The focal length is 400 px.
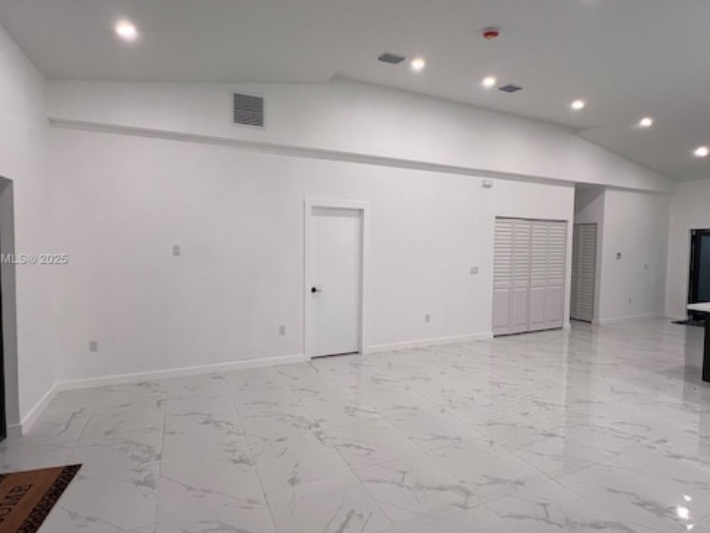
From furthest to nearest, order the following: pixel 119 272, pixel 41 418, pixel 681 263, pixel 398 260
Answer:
pixel 681 263 > pixel 398 260 > pixel 119 272 > pixel 41 418

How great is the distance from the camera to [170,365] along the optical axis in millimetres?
4398

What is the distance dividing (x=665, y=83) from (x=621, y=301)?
481 cm

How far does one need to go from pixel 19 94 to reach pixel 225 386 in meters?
3.14

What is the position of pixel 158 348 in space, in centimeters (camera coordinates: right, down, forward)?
(-215, 89, 433)

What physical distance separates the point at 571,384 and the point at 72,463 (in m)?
4.66

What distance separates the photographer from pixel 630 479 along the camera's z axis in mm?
2655

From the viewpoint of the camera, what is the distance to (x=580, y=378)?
15.3 ft

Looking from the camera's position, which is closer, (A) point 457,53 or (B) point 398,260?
(A) point 457,53

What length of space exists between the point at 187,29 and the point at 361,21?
140cm

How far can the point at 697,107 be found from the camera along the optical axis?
537cm

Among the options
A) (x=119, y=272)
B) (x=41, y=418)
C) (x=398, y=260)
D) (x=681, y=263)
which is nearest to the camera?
(x=41, y=418)

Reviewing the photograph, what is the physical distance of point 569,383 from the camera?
14.8 feet

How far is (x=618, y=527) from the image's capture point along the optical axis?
7.20 feet

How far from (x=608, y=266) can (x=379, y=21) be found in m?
6.90

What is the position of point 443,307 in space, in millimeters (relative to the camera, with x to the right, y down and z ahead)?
(1333, 617, 6105)

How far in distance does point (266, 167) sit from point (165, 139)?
1109mm

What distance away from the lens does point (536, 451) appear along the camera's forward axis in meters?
2.99

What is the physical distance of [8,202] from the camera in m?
3.01

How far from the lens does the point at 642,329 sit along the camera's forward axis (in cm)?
752

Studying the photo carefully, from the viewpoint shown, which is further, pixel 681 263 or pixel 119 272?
pixel 681 263

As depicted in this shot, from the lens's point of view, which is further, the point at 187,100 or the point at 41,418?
the point at 187,100

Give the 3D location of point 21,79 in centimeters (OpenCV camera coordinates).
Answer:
(-269, -151, 314)
